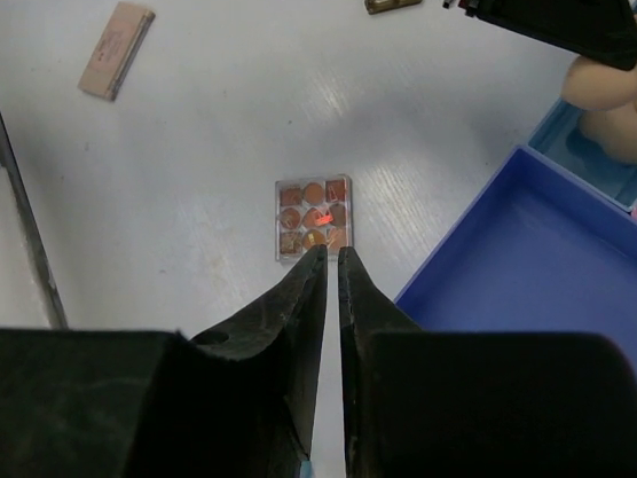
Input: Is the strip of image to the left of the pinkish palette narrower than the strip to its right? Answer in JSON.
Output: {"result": "yes"}
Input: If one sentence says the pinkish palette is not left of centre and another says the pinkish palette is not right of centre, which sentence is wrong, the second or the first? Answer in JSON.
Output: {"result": "the first"}
